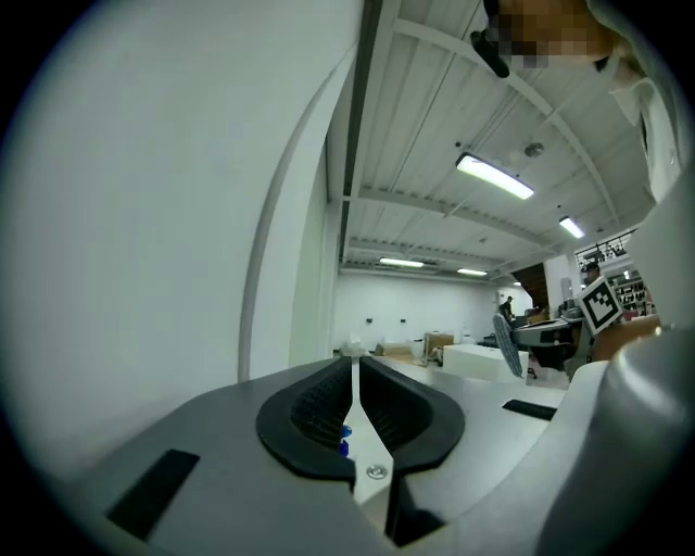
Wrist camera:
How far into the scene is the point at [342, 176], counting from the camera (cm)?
It's roughly 167.3 cm from the lens.
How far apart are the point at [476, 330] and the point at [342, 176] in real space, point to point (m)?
Around 5.672 m, point to point.
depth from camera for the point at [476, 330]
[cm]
439.1 cm, roughly.
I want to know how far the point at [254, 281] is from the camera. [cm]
The point at [254, 281] sits about 8.2 cm away.
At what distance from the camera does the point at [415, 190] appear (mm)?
2155 mm or so.
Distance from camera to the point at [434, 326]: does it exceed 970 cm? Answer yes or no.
no
